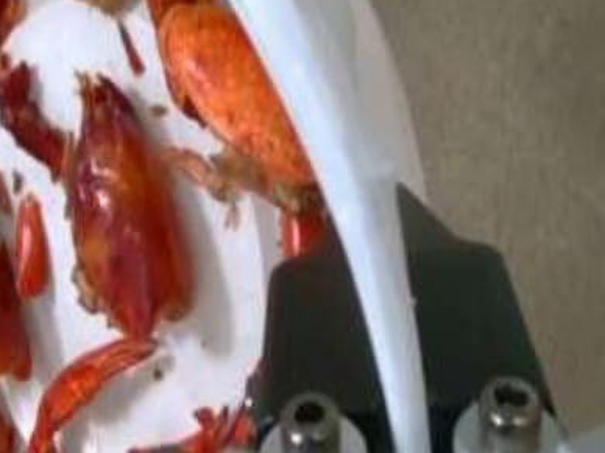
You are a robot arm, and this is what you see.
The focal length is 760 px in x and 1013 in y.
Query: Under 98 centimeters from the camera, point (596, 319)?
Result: Yes.
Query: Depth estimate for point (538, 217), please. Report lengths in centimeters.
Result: That's 78.2 centimeters.
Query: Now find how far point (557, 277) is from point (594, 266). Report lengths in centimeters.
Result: Best guess: 3.8 centimeters.
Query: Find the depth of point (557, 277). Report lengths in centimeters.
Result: Close to 77.4 centimeters.
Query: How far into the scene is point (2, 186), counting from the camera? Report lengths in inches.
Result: Depth: 8.5 inches.
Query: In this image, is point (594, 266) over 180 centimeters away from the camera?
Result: No.
